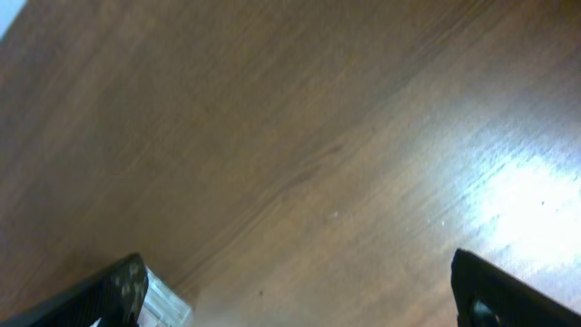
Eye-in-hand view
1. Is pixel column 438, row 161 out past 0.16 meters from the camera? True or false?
true
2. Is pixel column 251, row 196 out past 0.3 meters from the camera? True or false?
true
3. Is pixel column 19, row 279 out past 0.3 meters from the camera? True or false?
true
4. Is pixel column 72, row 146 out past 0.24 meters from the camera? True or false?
true
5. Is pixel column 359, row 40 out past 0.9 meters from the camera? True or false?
false
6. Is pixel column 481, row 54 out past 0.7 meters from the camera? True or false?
false
